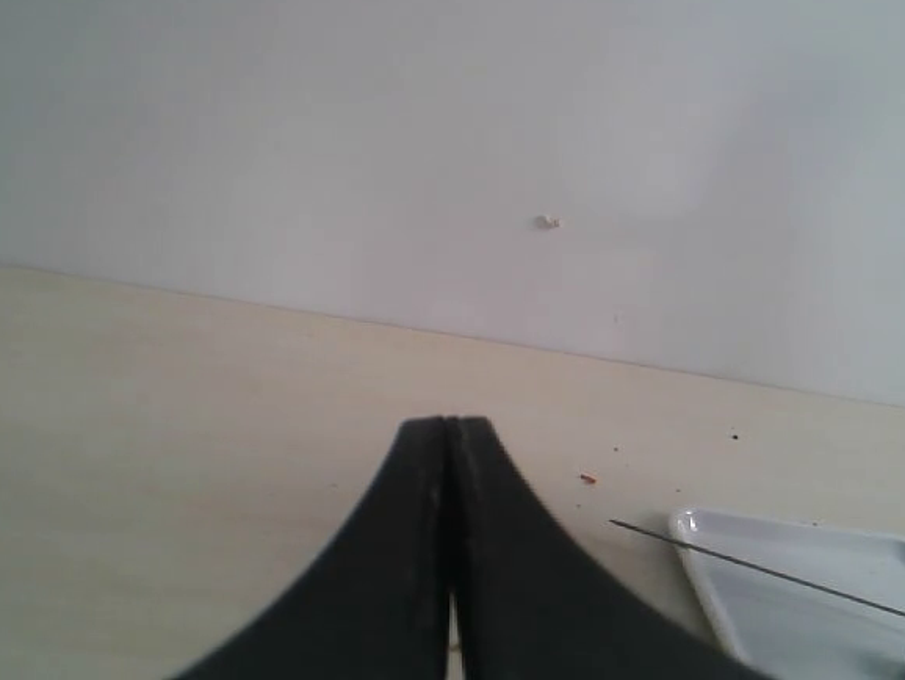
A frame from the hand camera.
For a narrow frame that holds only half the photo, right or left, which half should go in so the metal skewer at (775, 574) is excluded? left
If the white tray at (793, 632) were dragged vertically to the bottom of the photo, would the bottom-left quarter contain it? no
